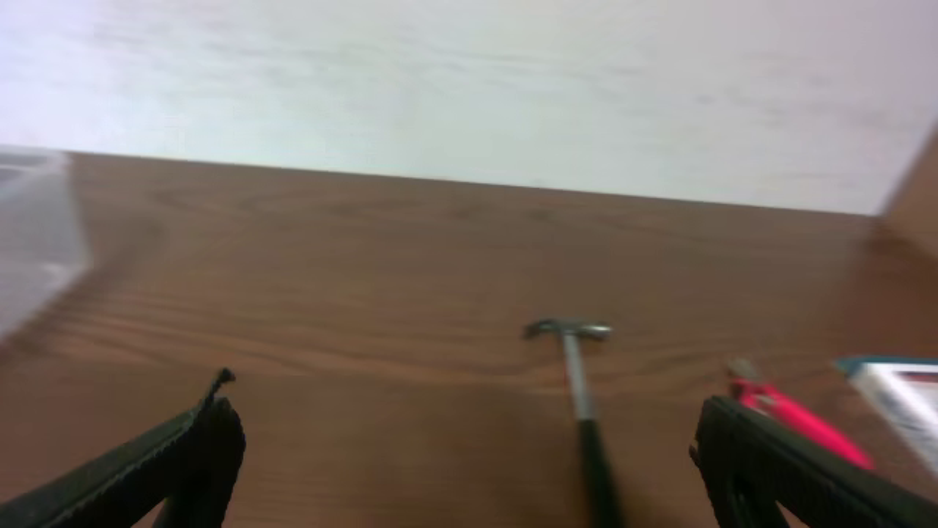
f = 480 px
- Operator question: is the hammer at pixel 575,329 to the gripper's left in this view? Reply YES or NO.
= NO.
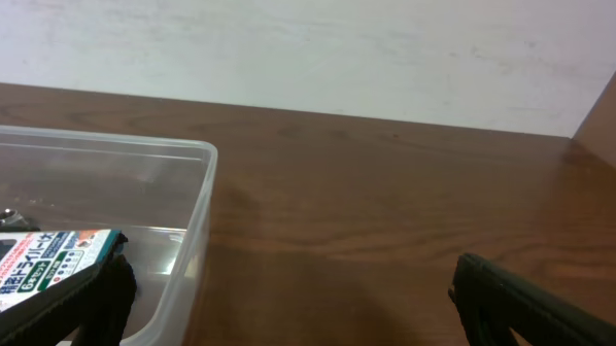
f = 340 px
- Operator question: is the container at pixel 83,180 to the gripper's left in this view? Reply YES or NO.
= YES.
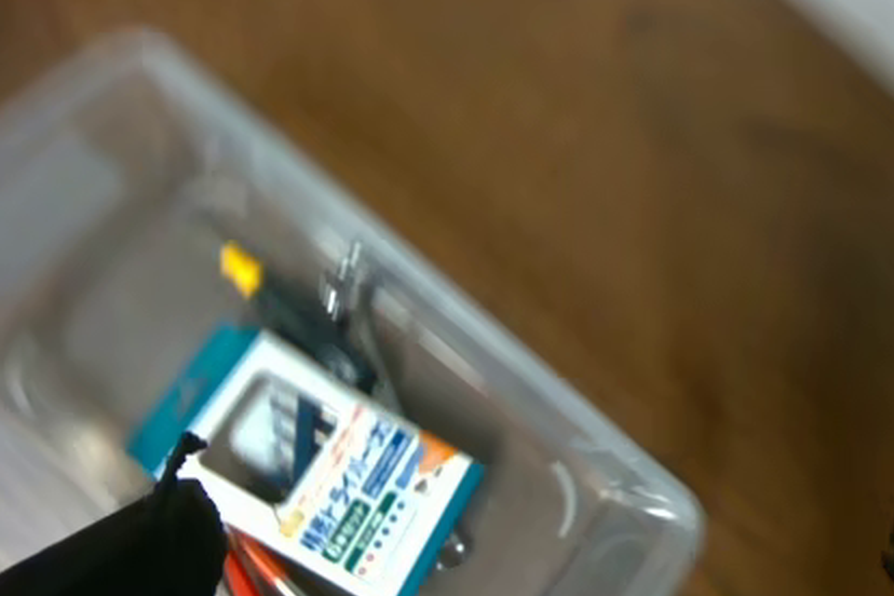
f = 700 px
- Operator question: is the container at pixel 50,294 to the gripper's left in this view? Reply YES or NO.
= YES.
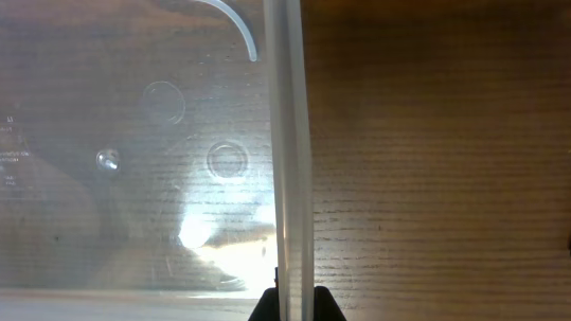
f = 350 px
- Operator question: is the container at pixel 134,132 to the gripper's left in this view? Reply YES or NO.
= YES.
